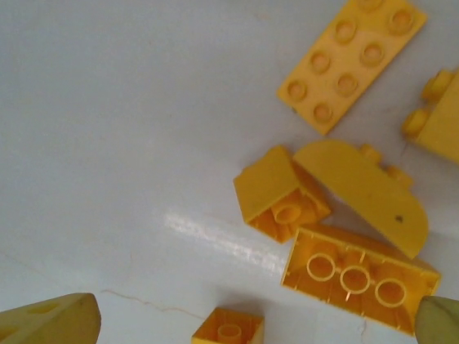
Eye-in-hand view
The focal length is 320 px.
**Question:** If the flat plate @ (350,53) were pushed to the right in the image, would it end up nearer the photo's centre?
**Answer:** No.

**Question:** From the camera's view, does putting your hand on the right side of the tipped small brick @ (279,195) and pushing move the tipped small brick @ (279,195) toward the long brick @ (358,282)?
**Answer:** No.

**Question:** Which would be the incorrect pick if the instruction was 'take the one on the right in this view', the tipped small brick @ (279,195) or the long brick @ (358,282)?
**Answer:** The tipped small brick.

